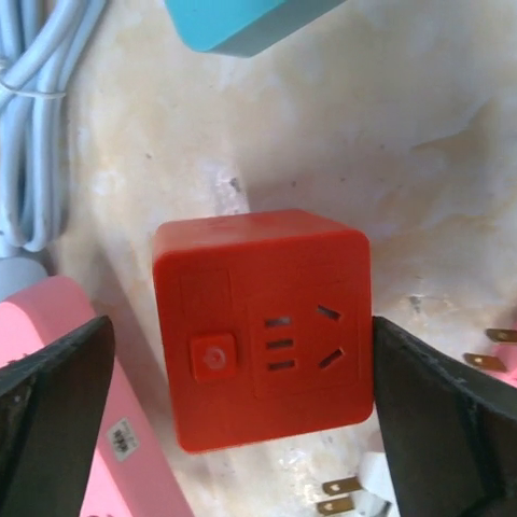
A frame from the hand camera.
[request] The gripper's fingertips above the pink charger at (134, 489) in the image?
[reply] Yes.
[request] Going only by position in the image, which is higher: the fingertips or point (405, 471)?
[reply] The fingertips.
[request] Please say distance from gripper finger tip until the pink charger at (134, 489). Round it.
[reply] 11 centimetres.
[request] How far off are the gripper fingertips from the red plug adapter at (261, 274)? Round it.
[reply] 3 centimetres.
